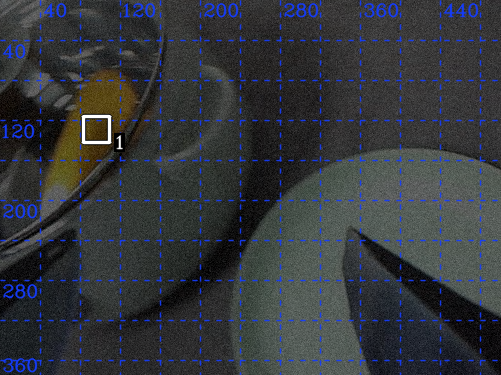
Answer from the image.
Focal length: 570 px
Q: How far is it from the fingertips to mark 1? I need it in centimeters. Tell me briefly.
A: Distance is 31.1 centimeters.
